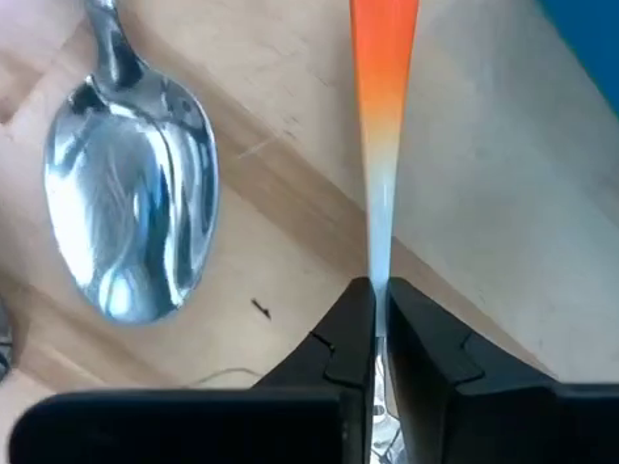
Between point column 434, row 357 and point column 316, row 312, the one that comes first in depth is point column 434, row 357.
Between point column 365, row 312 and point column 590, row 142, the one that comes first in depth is point column 365, row 312.
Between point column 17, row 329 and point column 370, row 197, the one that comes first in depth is point column 370, row 197.
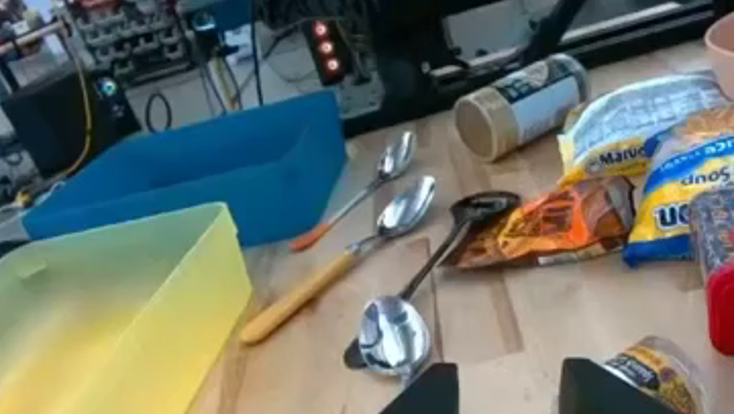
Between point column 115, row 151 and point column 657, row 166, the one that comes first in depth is point column 657, row 166.
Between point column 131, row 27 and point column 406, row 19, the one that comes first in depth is point column 406, row 19.
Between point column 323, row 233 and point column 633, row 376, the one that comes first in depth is point column 633, row 376.
